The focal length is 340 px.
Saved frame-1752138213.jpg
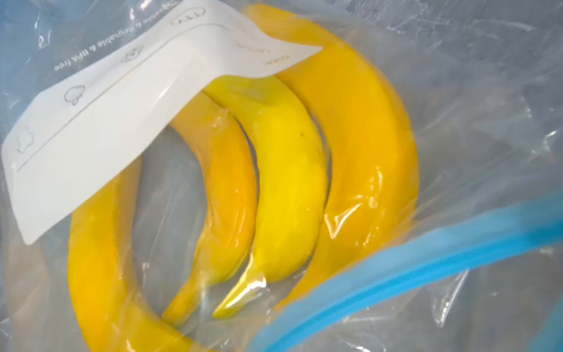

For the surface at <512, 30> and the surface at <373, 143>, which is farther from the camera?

The surface at <512, 30>.

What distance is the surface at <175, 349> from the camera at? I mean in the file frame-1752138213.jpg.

About 0.148 m.

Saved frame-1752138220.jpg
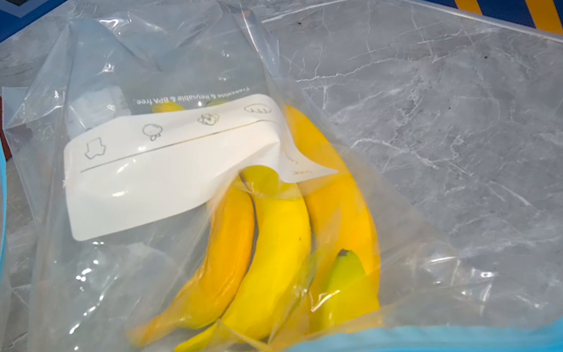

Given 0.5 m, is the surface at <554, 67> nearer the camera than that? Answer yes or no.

Yes.

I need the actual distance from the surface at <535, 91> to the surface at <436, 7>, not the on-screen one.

About 0.139 m.

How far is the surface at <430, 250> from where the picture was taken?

About 0.239 m.

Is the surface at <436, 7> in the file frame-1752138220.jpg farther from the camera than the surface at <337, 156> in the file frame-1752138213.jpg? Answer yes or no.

Yes.

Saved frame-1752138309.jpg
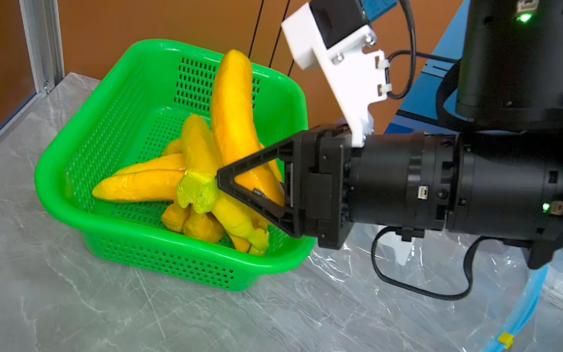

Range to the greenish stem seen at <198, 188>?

About 0.279 m.

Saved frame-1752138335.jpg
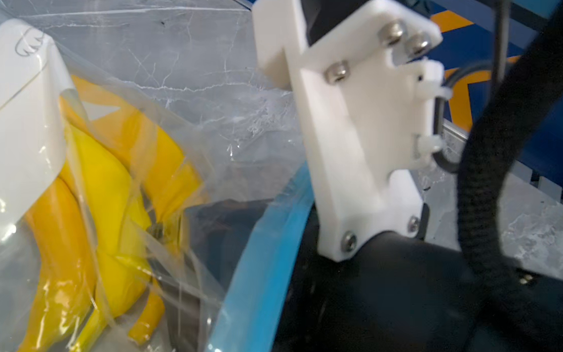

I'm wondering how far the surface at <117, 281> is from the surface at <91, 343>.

About 0.033 m.

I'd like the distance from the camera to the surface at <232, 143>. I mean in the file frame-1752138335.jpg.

About 0.273 m.

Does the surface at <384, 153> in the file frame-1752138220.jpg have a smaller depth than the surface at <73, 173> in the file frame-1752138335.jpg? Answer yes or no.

No.

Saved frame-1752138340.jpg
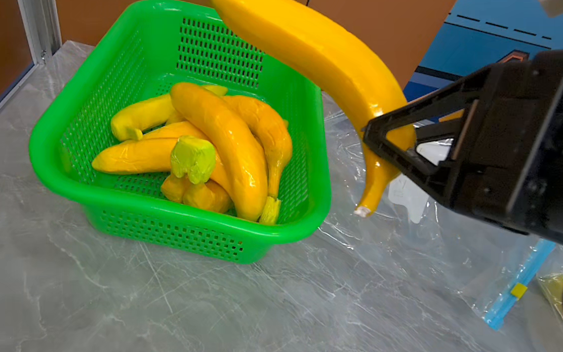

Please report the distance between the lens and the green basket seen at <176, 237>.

About 0.304 m.

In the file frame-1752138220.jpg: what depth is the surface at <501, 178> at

About 0.279 m.

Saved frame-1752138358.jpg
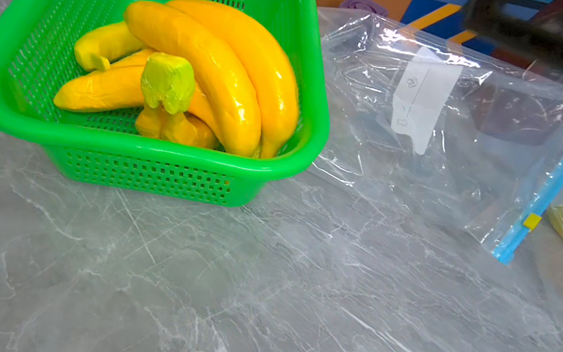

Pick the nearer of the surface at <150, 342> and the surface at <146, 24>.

The surface at <150, 342>.

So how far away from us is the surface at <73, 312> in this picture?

About 0.223 m.

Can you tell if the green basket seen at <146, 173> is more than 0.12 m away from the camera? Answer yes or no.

Yes.

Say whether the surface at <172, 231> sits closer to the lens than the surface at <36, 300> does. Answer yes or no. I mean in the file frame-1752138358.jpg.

No.

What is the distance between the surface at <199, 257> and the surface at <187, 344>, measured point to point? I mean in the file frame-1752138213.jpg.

About 0.041 m.

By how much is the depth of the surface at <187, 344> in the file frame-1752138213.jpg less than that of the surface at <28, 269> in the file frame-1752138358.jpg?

0.080 m.

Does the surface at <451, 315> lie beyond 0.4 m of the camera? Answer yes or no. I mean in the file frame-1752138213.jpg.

No.

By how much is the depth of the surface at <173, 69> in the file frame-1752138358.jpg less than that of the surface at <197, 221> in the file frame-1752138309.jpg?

0.103 m.

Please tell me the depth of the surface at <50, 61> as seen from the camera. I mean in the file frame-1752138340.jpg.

About 0.488 m.

